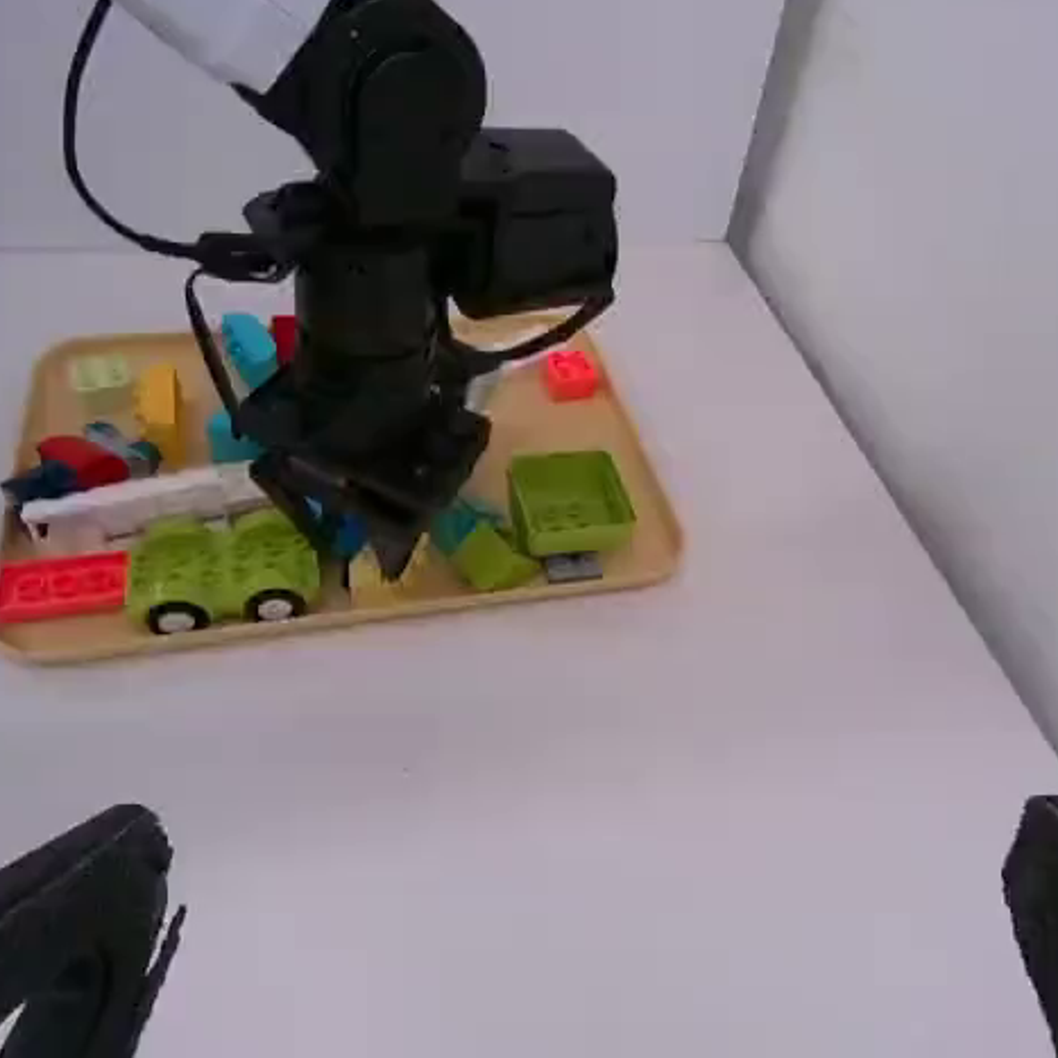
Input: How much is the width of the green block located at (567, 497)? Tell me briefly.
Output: 6.8 centimetres or so.
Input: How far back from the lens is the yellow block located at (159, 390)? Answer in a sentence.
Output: It's roughly 54.0 centimetres from the lens.
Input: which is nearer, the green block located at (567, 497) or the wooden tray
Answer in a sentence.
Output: The green block is closest.
